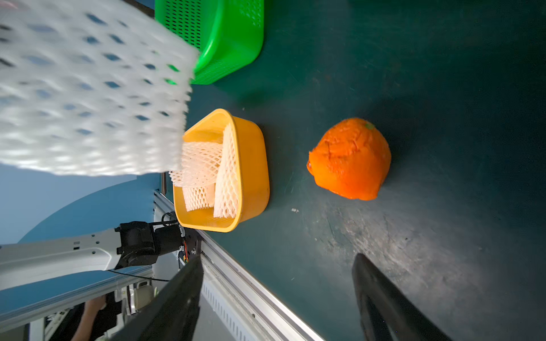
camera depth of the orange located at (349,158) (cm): 15
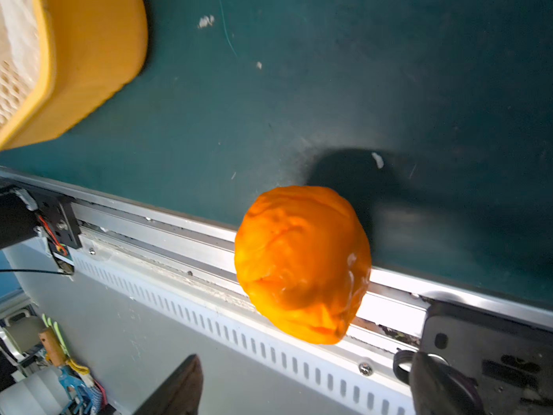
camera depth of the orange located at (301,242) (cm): 11
